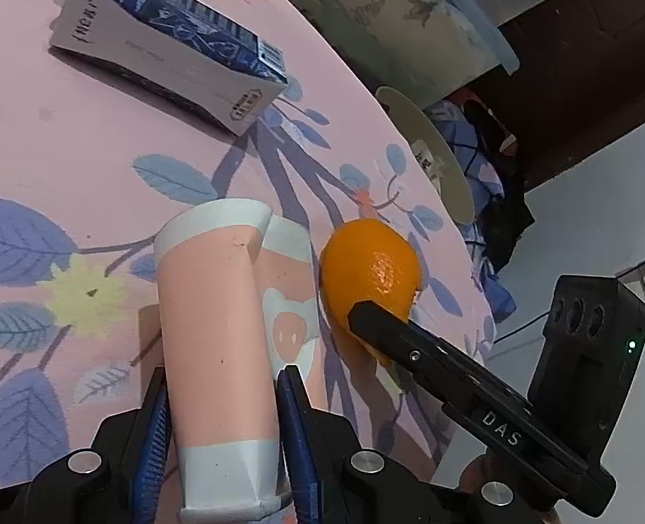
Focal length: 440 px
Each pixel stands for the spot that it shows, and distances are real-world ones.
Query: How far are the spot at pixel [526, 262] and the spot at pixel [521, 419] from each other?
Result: About 42.0 inches.
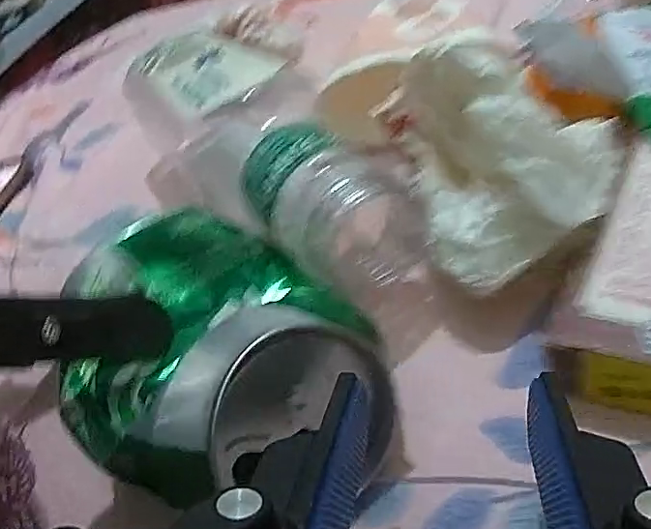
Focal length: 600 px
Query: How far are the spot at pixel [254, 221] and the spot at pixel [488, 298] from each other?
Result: About 3.2 inches.
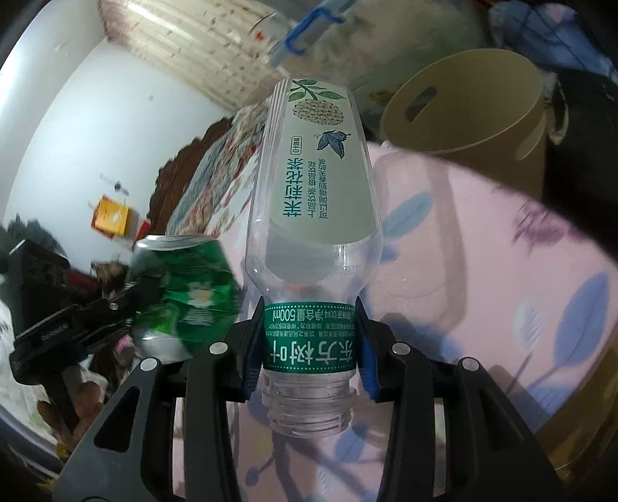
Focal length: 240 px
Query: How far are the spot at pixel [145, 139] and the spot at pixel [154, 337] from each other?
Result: About 105.2 inches.
